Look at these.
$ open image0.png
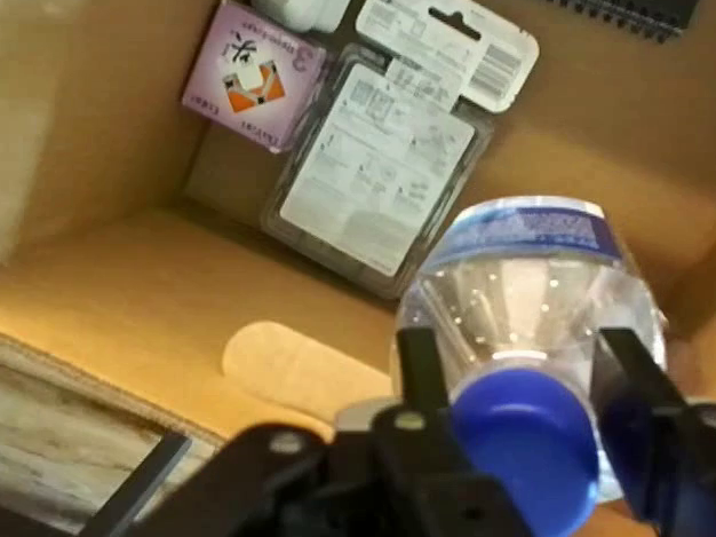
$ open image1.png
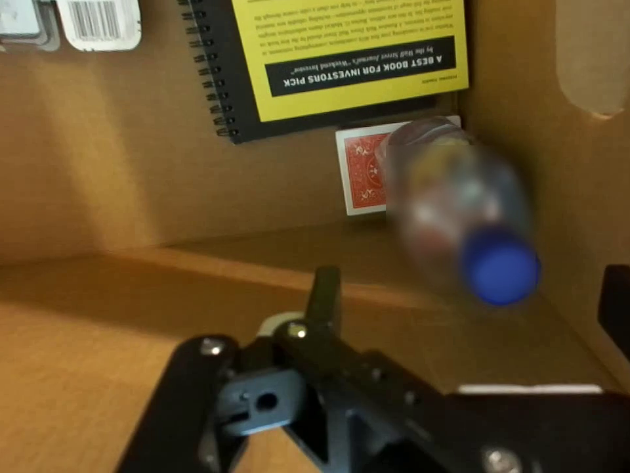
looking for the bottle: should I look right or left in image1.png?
right
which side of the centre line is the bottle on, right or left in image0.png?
right
